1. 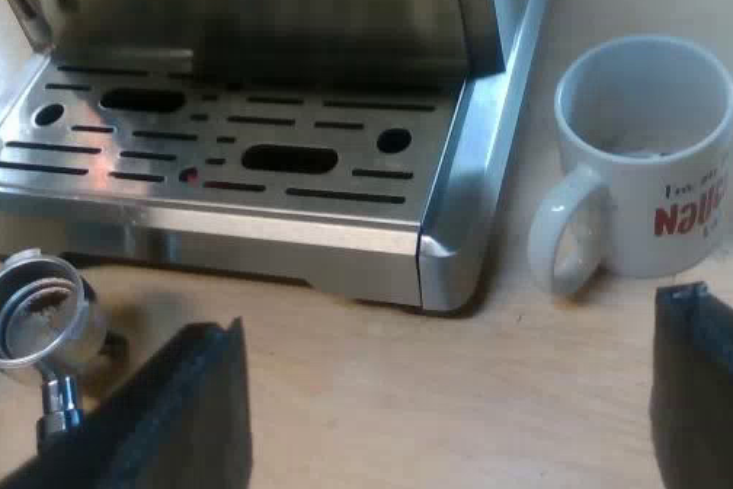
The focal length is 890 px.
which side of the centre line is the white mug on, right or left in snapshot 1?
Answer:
Right.
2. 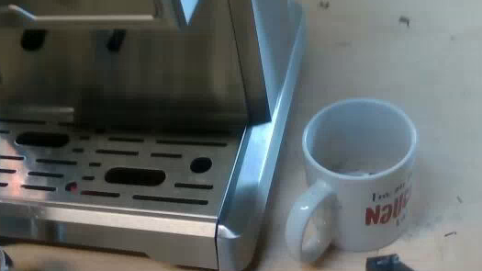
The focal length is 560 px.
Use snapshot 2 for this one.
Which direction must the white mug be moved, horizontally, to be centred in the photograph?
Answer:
Left.
